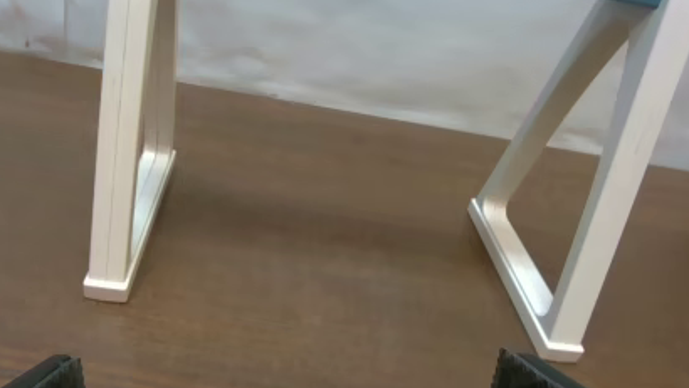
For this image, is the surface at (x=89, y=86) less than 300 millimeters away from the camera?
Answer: no
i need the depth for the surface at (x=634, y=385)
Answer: 370 millimeters
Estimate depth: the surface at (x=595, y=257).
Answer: 346 millimeters
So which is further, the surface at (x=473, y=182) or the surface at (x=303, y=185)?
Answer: the surface at (x=473, y=182)
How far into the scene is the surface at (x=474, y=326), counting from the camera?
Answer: 381 millimeters
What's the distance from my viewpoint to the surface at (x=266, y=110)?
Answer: 595 millimeters
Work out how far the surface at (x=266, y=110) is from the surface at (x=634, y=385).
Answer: 412 millimeters
